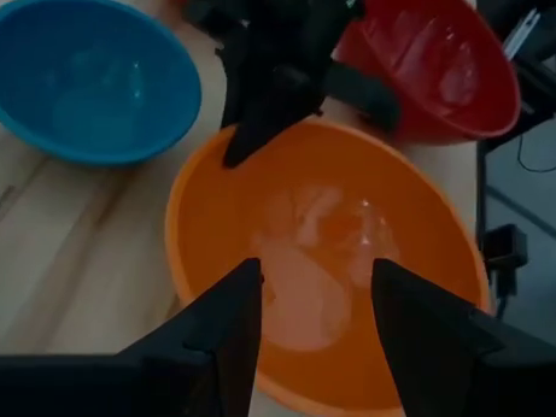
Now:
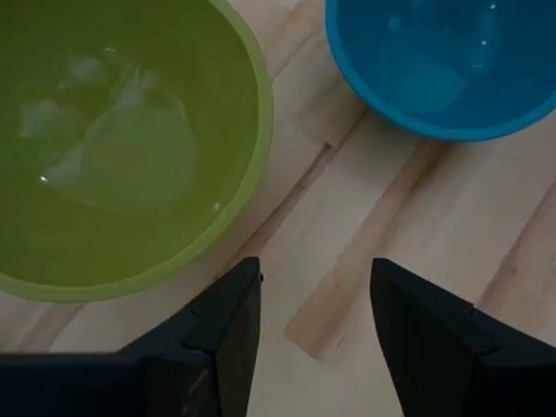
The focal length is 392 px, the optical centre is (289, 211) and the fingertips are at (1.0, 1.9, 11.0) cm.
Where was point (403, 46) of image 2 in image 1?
[70, 101]
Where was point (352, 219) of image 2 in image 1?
[46, 250]
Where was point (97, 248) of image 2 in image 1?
out of view
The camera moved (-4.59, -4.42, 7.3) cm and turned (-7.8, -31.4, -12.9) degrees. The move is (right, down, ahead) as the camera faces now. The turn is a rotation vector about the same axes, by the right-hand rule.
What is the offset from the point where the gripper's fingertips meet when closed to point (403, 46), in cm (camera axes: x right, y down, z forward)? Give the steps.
In image 1: (70, 101)
Lens distortion: small
Without the rotation = (70, 101) rotated by (7.8, 31.4, 12.9) degrees = (331, 36)
Shift in x = 331 − 403 = -72 px
Pixels from centre = 331 − 289 = 42 px
Depth = (focal length × move right − pixels from centre × move ahead) / shift = (392 × (-4.59) − 42 × 7.3) / (-72) = (-1799.28 − 306.6) / (-72) = -2105.88 / (-72) = 29.2 cm
Right of the camera = (x − centre x) × depth / focal length = (403 − 289) × 29.2 / 392 = 8.5 cm
Down from the camera = (y − centre y) × depth / focal length = (46 − 211) × 29.2 / 392 = -12.3 cm
Offset = (right, down, depth) − fingertips = (8.5, -12.3, 29.2) − (1.0, 1.9, 11.0) = (7.5, -14.2, 18.2) cm
Between the fingers? no
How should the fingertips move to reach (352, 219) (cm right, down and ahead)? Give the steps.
In image 1: (46, 250)
Lens distortion: small
Without the rotation = (46, 250) rotated by (7.8, 31.4, 12.9) degrees = (288, 169)
Shift in x = 288 − 352 = -64 px
Pixels from centre = 288 − 289 = -1 px
Depth = (focal length × move right − pixels from centre × move ahead) / shift = (392 × (-4.59) − (-1) × 7.3) / (-64) = (-1799.28 − (-7.3)) / (-64) = -1791.98 / (-64) = 28.0 cm
Right of the camera = (x − centre x) × depth / focal length = (352 − 289) × 28.0 / 392 = 4.5 cm
Down from the camera = (y − centre y) × depth / focal length = (219 − 211) × 28.0 / 392 = 0.6 cm
Offset = (right, down, depth) − fingertips = (4.5, 0.6, 28.0) − (1.0, 1.9, 11.0) = (3.5, -1.3, 17.0) cm
Between the fingers? no
